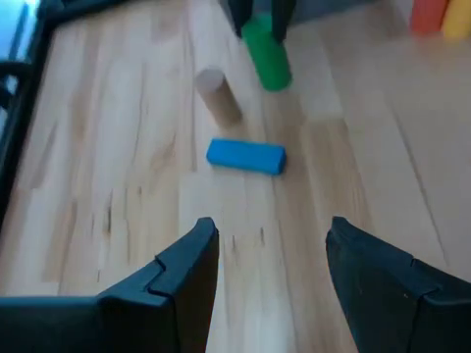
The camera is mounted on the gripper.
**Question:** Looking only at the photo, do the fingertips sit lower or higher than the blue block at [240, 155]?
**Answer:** lower

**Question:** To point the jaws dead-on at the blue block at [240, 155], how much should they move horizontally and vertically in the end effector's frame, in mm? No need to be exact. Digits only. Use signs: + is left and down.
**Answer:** 12, 27

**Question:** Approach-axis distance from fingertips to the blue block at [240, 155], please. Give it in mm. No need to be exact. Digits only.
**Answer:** 200

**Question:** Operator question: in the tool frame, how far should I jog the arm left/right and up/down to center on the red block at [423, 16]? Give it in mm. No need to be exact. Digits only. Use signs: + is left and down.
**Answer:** -166, -101

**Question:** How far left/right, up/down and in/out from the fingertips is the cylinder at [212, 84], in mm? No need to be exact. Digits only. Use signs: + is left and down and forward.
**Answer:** 39, -37, 212

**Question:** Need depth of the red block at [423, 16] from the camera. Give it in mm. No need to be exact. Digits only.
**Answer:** 308

